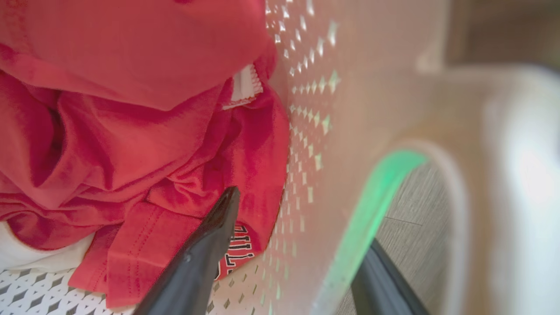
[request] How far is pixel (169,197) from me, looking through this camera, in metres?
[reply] Its depth is about 0.133 metres.
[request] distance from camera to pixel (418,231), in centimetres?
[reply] The depth is 19.3 centimetres.
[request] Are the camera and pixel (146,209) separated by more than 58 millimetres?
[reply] Yep.
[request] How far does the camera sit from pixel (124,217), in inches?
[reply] Roughly 5.3 inches.
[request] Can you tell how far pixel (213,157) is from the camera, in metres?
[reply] About 0.136 metres from the camera.
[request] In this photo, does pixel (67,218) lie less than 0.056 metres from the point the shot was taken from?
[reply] Nope.
